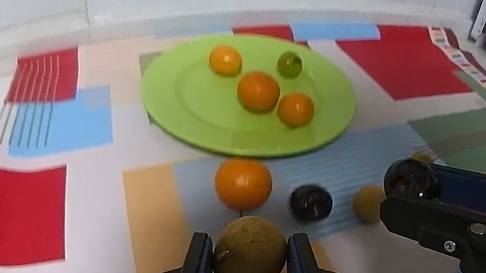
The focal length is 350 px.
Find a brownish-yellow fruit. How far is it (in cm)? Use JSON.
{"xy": [251, 249], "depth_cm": 11.2}
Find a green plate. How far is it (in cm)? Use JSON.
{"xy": [191, 101], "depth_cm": 33.7}
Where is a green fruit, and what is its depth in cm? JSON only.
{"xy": [289, 63], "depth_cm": 37.1}
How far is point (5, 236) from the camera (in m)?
0.206
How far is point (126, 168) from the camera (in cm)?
27.4
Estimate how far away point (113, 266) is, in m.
0.209
